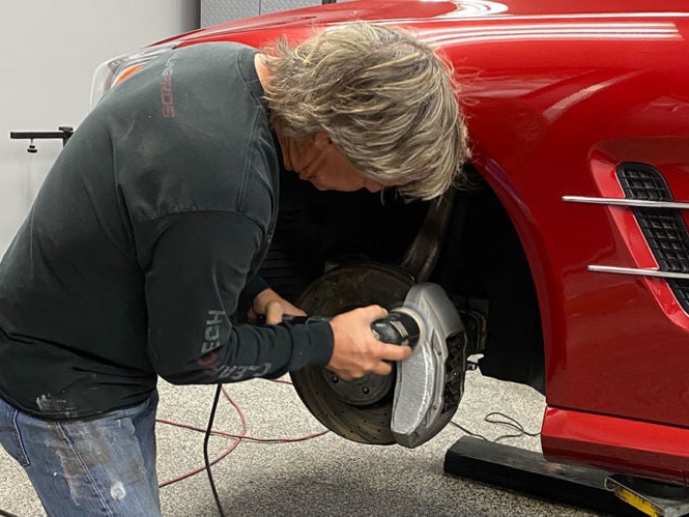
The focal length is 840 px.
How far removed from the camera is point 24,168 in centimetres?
363

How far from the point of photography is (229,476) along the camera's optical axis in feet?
7.51

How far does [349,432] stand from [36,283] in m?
0.73

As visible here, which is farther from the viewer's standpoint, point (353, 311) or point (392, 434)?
point (392, 434)

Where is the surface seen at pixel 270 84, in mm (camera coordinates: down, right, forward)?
(-228, -96, 1105)

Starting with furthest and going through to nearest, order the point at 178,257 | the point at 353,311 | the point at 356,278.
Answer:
the point at 356,278 → the point at 353,311 → the point at 178,257

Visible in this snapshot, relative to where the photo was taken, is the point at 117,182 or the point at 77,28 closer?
the point at 117,182

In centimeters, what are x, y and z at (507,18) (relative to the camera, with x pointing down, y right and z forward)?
(-37, 25, 130)

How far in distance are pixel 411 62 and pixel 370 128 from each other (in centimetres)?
10

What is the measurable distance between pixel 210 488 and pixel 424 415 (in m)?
0.95

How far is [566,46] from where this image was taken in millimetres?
1214

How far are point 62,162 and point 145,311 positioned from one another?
241mm

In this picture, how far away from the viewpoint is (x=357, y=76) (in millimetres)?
1040

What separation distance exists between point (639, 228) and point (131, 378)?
0.80 m

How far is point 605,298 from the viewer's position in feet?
4.12

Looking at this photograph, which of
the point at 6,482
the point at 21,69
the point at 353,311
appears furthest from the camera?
the point at 21,69

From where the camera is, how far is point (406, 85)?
104cm

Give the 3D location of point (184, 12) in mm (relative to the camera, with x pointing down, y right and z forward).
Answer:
(-1193, -775, 4104)

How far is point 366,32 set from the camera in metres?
1.08

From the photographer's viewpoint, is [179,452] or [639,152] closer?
[639,152]

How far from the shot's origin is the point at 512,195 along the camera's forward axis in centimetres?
129

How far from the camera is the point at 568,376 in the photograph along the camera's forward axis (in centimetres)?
132

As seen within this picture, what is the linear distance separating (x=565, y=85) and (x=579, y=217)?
19 centimetres
